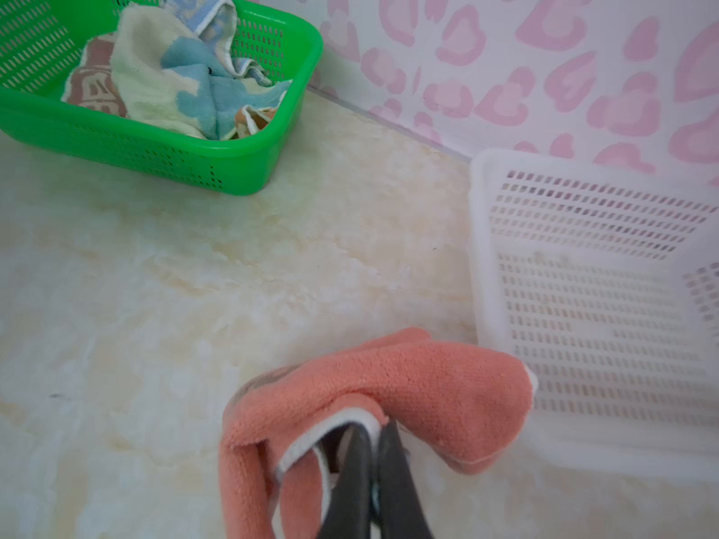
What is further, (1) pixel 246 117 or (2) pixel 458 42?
(2) pixel 458 42

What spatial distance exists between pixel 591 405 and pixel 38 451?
471 mm

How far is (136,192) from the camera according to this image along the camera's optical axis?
14.22 inches

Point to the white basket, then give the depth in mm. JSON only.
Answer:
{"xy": [596, 299], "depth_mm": 347}

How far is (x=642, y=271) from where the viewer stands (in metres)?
0.375

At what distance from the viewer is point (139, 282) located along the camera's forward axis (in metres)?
0.309

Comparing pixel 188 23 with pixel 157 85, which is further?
pixel 188 23

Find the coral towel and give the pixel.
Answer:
(433, 382)

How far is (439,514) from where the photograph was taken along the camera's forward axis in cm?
24.0

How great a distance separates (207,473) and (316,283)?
17.6 cm

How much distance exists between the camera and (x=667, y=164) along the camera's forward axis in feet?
1.200

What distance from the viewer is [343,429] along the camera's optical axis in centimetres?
9.3

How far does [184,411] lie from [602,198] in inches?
18.04

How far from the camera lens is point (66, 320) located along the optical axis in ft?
0.934

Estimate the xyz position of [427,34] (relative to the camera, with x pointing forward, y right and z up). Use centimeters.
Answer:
(39.6, 9.1, 29.2)

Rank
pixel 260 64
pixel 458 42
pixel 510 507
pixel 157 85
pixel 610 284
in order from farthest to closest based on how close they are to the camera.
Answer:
pixel 260 64 > pixel 458 42 > pixel 610 284 > pixel 157 85 > pixel 510 507

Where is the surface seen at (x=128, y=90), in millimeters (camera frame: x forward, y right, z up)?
(301, -222, 162)

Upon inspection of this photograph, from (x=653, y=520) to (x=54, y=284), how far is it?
0.578 metres

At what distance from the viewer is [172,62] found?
0.337 metres
